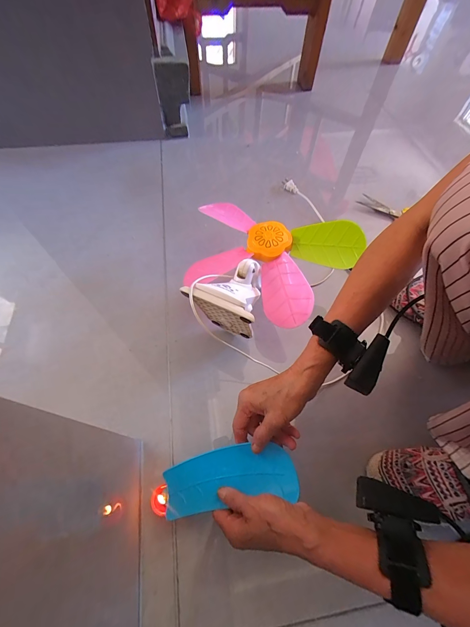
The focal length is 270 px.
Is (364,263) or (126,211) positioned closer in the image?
(364,263)

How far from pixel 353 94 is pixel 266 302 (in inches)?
50.35

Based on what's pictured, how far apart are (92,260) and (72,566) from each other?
0.484 metres

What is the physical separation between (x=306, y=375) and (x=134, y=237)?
0.490m

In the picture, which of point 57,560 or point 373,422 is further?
point 373,422

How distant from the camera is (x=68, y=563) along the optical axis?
300mm

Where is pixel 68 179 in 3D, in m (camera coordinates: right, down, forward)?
(-0.421, -0.340, 0.681)

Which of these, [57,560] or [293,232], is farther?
[293,232]

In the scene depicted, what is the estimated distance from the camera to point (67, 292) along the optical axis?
524 mm

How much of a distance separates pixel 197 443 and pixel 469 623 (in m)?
0.301

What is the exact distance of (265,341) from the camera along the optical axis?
479 mm

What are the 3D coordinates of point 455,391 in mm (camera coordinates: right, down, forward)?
(348, 123, 425)

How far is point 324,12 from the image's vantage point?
0.786 meters

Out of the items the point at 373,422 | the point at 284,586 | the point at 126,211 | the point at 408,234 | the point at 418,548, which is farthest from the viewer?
the point at 126,211

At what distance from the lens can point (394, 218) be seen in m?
0.627

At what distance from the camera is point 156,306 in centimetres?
50.9

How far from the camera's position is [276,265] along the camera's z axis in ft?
1.453

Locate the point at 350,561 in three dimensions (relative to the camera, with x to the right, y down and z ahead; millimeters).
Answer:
(101, 216, 234)

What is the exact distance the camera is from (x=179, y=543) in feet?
1.093

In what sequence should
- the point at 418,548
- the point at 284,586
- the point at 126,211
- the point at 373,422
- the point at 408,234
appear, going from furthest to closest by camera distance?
the point at 126,211 > the point at 373,422 > the point at 284,586 > the point at 408,234 > the point at 418,548

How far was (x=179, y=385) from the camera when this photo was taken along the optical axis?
1.431ft

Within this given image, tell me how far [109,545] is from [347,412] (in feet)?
1.205

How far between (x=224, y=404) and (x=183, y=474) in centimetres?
11.2
